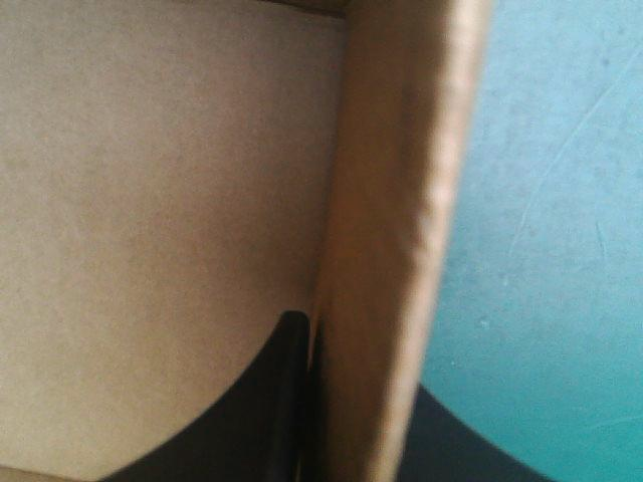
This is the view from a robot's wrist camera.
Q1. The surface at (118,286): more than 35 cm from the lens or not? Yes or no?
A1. no

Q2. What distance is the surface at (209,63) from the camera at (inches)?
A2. Looks like 6.0 in.

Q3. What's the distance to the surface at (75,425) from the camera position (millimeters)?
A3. I'd estimate 187 mm.

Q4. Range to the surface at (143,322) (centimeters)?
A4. That's 17.5 cm.

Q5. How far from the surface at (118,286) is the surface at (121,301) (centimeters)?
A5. Roughly 0.6 cm in a straight line.

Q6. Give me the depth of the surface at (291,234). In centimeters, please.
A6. Around 16.4 cm.

